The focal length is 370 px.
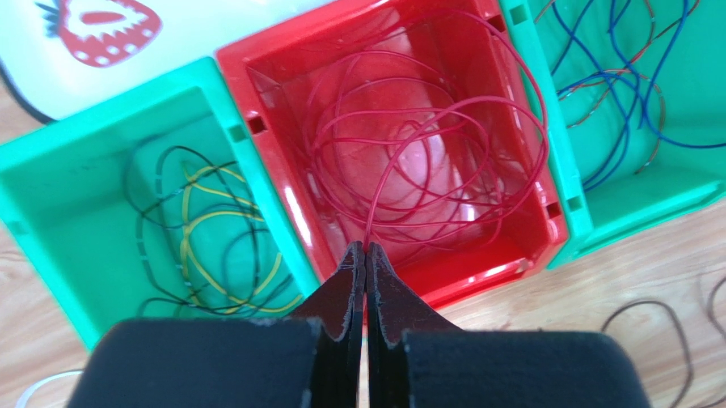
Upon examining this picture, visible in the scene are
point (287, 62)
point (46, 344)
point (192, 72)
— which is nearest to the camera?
point (192, 72)

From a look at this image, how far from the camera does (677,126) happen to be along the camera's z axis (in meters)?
0.227

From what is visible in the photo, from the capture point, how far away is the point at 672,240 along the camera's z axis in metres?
0.265

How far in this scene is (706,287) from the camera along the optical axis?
0.274 meters

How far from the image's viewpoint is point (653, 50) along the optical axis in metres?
0.215

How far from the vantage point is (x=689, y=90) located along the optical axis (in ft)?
0.687

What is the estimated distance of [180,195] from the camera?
0.242 metres

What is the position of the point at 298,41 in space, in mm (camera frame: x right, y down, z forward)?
(-30, -71, 156)

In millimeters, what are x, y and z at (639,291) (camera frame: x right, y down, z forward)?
(204, 63, 273)

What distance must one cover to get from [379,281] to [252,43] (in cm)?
11.6

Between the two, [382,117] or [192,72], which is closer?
[192,72]

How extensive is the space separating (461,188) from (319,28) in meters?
0.138

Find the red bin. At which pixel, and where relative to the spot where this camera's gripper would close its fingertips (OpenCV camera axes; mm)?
(256, 85), offset (-50, -74, 16)

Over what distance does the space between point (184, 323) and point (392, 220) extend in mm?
221

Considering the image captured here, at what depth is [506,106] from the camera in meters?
0.165

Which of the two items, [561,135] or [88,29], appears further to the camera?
[88,29]

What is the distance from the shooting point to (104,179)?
0.712 feet

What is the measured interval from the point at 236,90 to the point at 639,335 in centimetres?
32.9

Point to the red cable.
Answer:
(417, 144)
